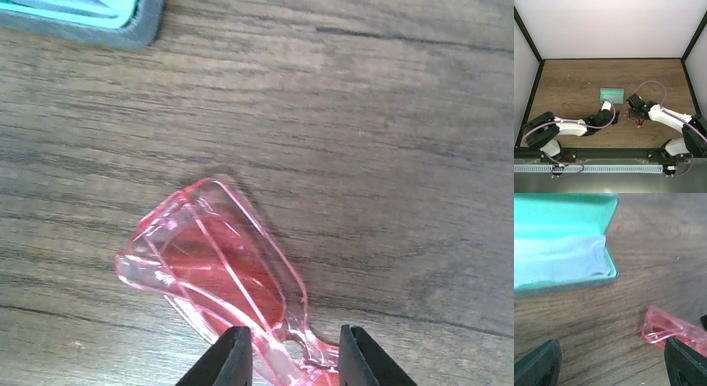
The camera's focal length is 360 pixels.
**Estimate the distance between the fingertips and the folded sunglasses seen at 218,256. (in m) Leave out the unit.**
0.056

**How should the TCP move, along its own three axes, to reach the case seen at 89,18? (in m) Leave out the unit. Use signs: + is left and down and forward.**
0.069, -0.082, 0.063

